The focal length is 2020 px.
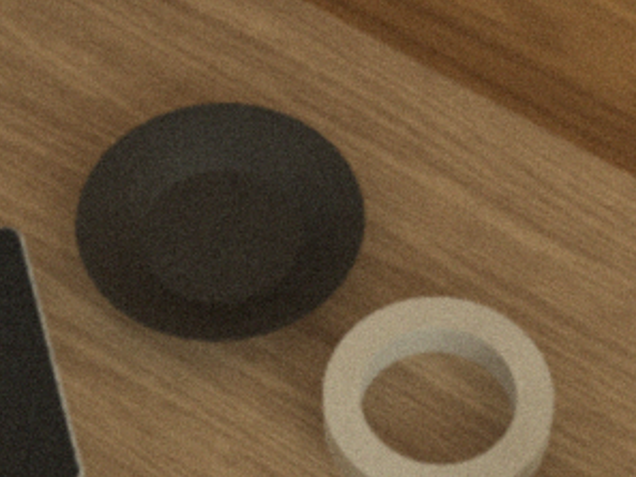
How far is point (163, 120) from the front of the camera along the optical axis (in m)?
1.066

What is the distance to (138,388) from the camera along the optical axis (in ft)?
3.277

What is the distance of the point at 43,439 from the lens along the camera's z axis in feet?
3.195

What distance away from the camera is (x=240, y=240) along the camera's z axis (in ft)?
3.420

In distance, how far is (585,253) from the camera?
1041mm

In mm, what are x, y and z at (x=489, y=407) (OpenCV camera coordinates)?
(84, 83, 991)

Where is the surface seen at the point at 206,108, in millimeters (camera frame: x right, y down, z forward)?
(-59, -69, 1070)

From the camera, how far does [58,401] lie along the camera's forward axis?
986 mm

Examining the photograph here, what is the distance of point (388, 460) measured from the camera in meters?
0.948

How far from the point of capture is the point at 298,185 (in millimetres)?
1057

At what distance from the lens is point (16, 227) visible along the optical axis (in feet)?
3.453

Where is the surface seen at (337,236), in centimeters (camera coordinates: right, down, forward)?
(1.0, -0.1, 103.1)
